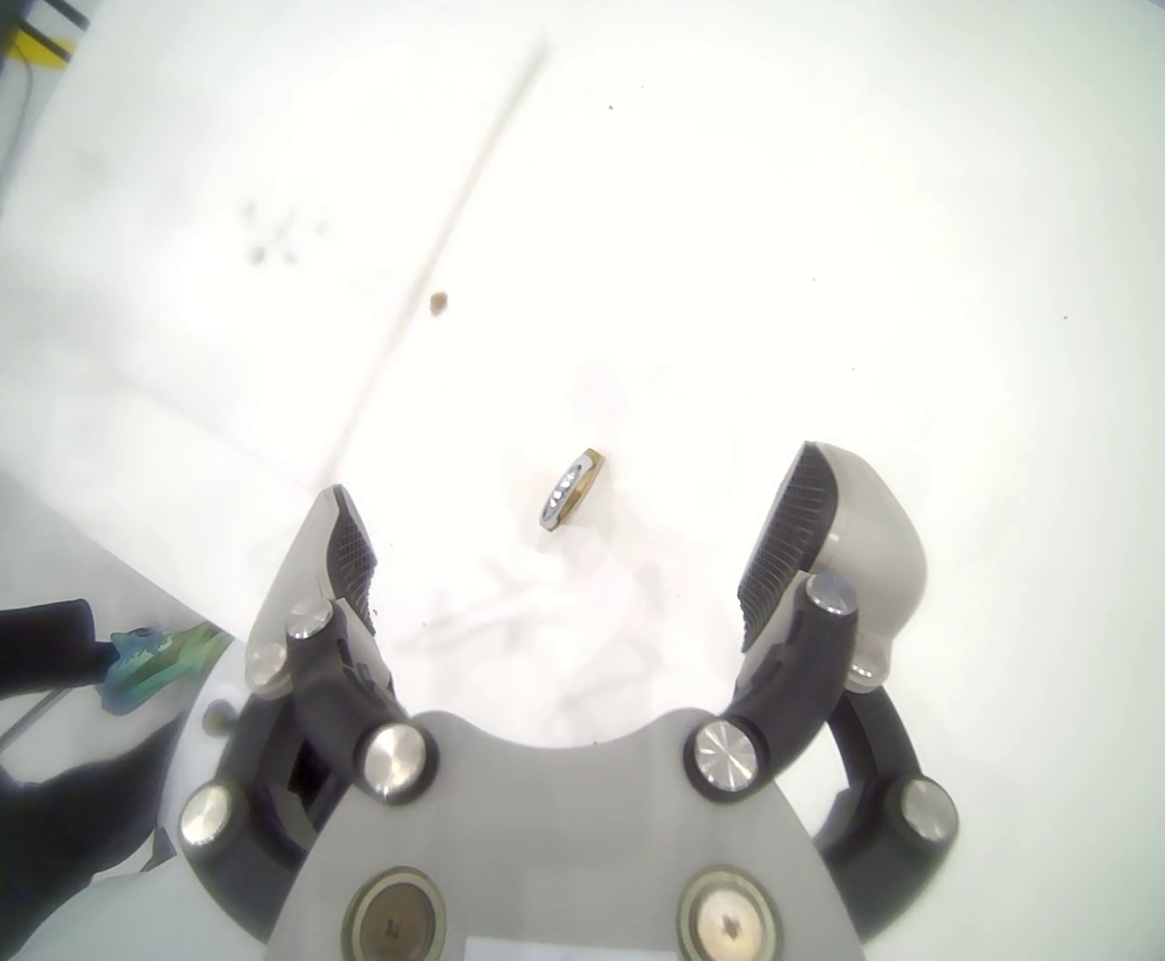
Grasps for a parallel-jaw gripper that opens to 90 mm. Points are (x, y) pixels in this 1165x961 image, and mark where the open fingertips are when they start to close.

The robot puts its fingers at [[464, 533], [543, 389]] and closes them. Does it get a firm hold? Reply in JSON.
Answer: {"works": false, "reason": "misses"}

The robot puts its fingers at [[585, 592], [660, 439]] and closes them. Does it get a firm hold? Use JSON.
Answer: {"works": false, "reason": "misses"}

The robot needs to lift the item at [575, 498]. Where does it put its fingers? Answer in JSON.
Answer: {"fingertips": [[548, 470], [597, 503]]}

